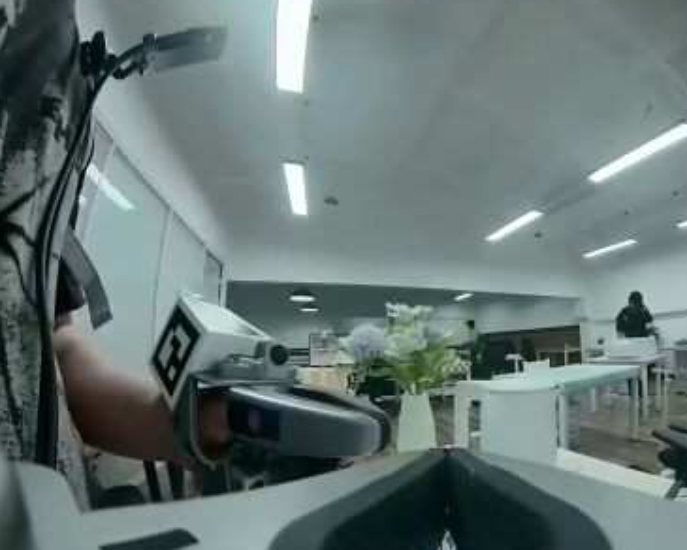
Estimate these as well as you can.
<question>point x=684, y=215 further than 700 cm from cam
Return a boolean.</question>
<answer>false</answer>
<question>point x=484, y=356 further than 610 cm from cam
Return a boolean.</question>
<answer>false</answer>
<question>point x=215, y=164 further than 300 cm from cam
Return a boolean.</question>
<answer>true</answer>
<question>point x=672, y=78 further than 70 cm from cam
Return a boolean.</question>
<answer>true</answer>
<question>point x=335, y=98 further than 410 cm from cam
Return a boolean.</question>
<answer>false</answer>
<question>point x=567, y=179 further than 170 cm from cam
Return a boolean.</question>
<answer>true</answer>
